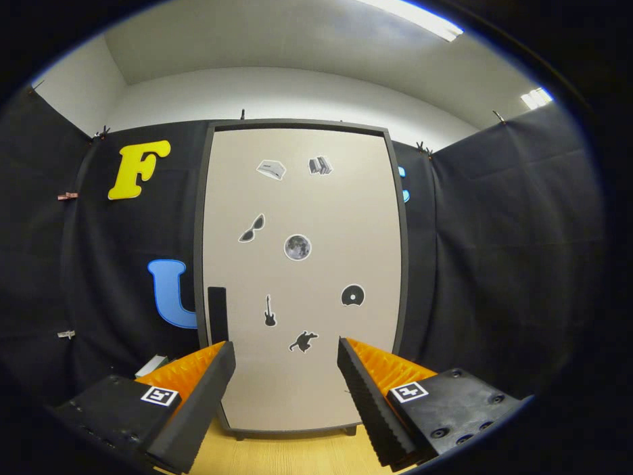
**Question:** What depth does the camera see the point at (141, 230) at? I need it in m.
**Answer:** I'd say 0.663 m.

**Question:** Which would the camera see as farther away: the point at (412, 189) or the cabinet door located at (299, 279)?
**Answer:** The point at (412, 189) is further.

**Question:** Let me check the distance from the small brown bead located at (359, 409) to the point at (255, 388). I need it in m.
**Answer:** I can't spot any small brown bead.

